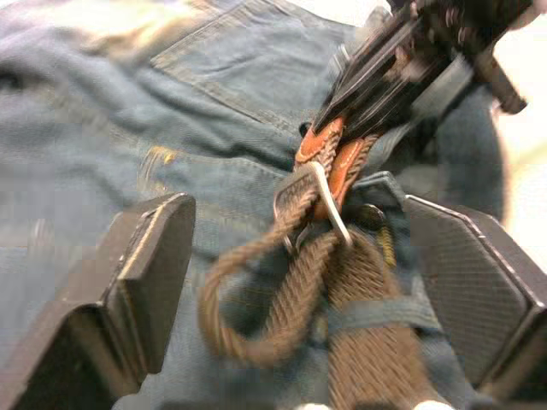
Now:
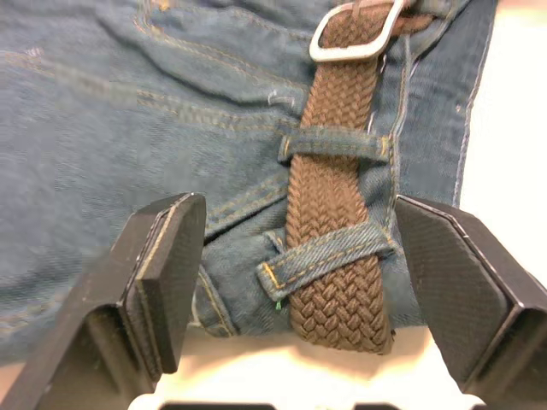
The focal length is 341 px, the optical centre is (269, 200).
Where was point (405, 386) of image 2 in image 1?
out of view
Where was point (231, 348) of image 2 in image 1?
out of view
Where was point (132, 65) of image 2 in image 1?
hidden
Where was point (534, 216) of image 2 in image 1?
out of view
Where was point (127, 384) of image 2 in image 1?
on the gripper
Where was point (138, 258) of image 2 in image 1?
on the gripper
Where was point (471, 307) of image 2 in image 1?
on the gripper
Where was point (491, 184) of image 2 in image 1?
out of view
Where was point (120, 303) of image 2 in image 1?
on the gripper
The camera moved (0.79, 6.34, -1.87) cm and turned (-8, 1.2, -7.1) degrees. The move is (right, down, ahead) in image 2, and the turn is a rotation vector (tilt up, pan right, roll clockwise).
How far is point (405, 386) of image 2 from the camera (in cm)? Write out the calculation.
Match in image 1: out of view, so can't triangulate
Depth: about 12.9 cm
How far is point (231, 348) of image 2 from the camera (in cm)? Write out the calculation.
Match in image 1: out of view, so can't triangulate
Depth: about 13.8 cm
